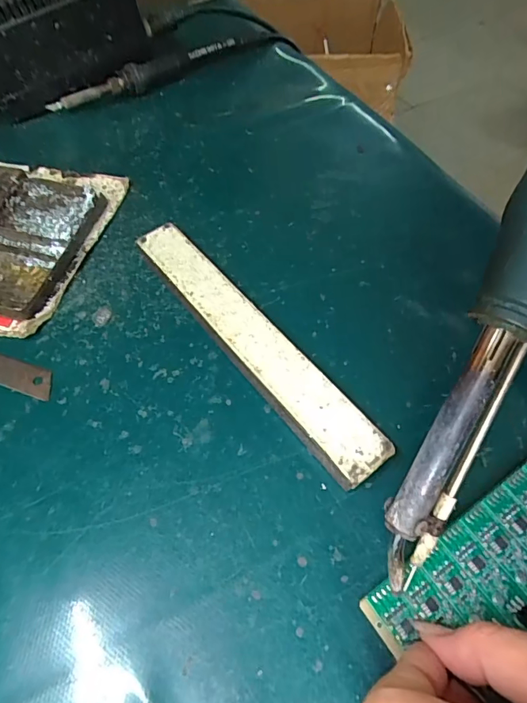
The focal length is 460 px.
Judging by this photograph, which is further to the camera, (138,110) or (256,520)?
(138,110)

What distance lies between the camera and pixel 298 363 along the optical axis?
237 millimetres

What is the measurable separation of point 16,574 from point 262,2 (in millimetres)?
1355

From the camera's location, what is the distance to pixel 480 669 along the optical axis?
149 millimetres

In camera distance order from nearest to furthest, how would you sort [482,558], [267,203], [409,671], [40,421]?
[409,671] → [482,558] → [40,421] → [267,203]

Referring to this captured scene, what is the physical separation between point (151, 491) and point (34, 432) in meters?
0.074

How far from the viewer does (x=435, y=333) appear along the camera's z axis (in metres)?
0.263

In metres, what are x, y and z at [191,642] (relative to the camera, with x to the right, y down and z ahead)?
(-0.030, 0.121, 0.189)

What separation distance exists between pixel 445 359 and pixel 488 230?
0.102 meters

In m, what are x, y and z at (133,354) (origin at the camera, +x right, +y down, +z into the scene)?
(-0.076, 0.002, 0.267)

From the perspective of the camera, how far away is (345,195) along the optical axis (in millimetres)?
329

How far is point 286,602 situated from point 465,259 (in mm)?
224

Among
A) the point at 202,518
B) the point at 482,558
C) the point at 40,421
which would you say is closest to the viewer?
the point at 482,558

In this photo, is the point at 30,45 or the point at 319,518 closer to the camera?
the point at 319,518

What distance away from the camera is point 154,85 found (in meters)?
0.414

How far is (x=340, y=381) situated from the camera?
25.0cm

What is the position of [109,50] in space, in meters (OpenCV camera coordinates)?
(-0.131, -0.257, 0.390)

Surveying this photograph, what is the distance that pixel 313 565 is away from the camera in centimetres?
20.2

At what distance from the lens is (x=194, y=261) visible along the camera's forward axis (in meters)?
0.279

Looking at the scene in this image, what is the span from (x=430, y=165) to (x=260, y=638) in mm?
330

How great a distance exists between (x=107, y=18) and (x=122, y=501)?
0.380 m

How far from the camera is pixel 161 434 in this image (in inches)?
9.42

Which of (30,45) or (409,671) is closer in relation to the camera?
(409,671)
